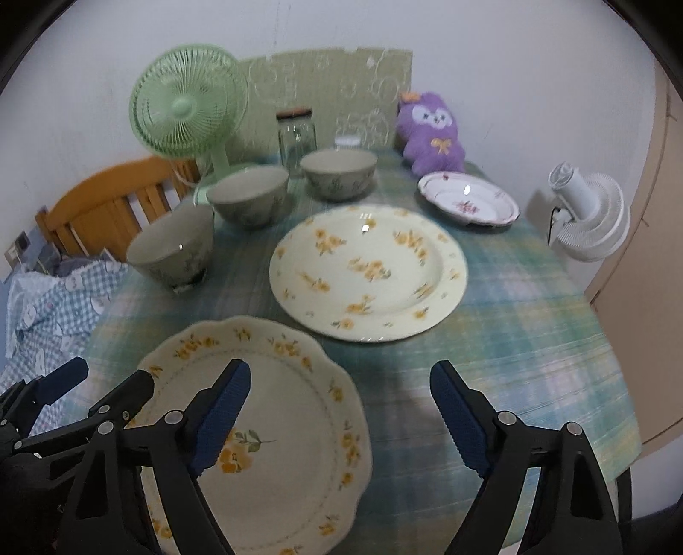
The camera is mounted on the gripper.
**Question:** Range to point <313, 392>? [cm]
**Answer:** 18.8 cm

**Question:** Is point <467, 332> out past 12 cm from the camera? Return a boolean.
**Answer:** True

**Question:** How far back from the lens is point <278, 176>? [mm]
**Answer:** 369 mm

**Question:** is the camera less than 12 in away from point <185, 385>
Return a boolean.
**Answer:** True

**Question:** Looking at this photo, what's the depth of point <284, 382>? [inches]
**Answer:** 7.9 in

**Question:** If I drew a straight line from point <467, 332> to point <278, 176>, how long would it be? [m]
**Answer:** 0.337 m

